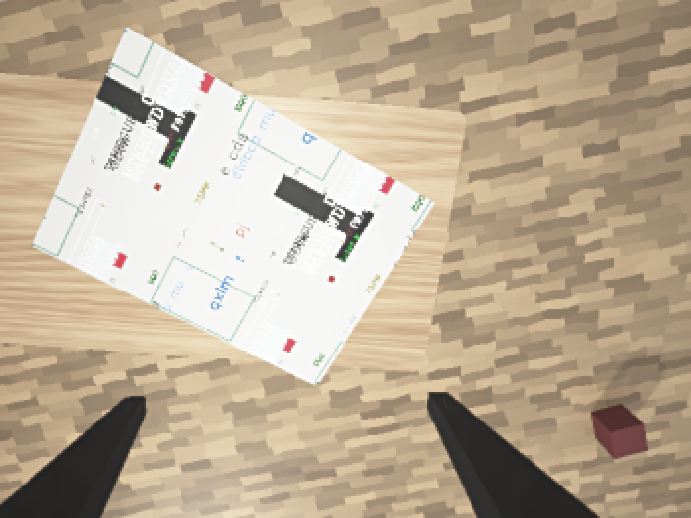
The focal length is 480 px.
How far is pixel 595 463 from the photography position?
1.784 ft

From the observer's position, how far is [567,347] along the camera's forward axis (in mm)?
497

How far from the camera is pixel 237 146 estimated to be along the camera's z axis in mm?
397

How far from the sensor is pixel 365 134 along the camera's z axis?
0.409 m

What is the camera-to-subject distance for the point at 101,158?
1.265 ft

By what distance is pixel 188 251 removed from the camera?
16.54 inches

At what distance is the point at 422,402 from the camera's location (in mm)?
498

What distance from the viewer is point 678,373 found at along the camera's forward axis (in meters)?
0.520

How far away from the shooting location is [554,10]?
0.398 m
